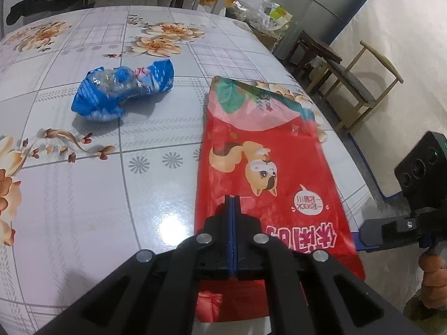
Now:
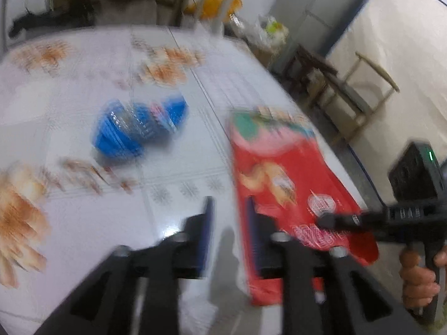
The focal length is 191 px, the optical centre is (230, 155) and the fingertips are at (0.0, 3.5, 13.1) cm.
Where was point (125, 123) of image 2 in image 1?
[104, 84]
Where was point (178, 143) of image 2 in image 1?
[165, 111]
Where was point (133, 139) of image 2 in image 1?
[111, 98]
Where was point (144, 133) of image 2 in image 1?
[123, 92]
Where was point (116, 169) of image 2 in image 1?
[95, 138]
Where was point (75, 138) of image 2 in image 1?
[57, 107]
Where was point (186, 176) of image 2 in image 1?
[170, 144]
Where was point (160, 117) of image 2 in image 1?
[143, 77]
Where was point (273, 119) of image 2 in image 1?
[266, 94]
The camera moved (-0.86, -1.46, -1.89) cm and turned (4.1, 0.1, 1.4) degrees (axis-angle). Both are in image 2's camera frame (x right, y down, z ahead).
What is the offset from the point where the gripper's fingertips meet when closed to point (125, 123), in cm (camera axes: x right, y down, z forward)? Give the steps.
Same point in image 1: (104, 84)
Lens distortion: too large to triangulate
Depth ≈ 13.7 cm
Right of the camera ≈ -8.5 cm
Down from the camera ≈ -2.6 cm
From the fingertips = (right, down, depth) − fingertips = (-8.5, -2.6, 13.7) − (0.0, 3.5, 13.1) = (-8.5, -6.1, 0.6) cm
Between the fingers? no
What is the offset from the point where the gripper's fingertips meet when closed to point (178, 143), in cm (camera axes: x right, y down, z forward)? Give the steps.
Same point in image 1: (165, 111)
Lens distortion: too large to triangulate
Depth ≈ 18.3 cm
Right of the camera ≈ -5.1 cm
Down from the camera ≈ -1.3 cm
From the fingertips = (right, down, depth) − fingertips = (-5.1, -1.3, 18.3) − (0.0, 3.5, 13.1) = (-5.1, -4.8, 5.2) cm
Between the fingers? no
